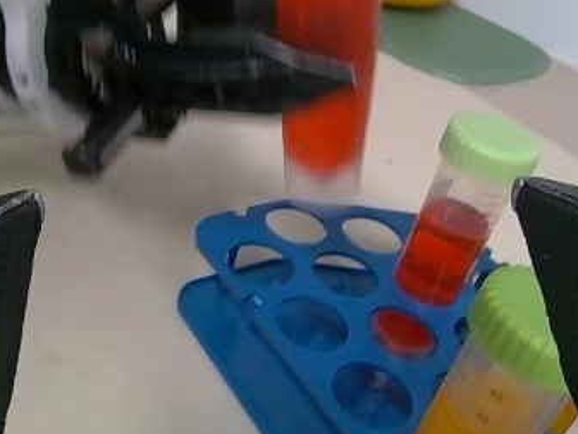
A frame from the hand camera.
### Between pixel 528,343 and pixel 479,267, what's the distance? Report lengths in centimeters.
15cm

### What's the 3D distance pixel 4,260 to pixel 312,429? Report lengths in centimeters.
18cm

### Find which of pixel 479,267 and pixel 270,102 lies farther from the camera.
pixel 479,267

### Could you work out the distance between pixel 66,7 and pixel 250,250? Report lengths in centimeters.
14cm

